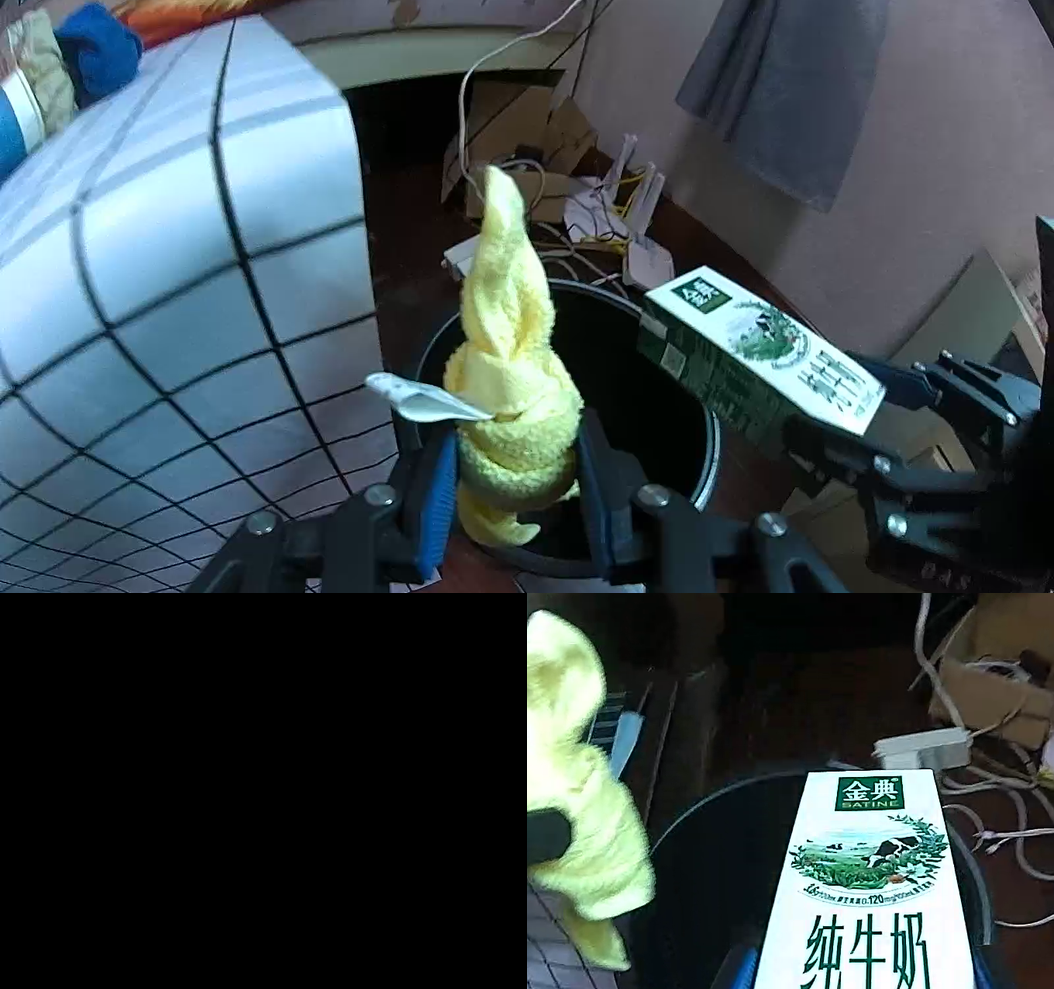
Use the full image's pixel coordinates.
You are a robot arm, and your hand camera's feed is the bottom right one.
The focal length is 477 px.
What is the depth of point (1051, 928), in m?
0.551
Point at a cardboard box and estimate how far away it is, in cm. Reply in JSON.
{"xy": [1018, 664], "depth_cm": 84.7}
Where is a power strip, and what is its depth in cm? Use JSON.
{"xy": [921, 750], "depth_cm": 65.6}
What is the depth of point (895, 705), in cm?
80.2
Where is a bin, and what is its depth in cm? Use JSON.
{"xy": [685, 835], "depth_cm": 32.9}
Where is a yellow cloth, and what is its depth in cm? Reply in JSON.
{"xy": [577, 796], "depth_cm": 14.9}
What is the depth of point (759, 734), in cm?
74.2
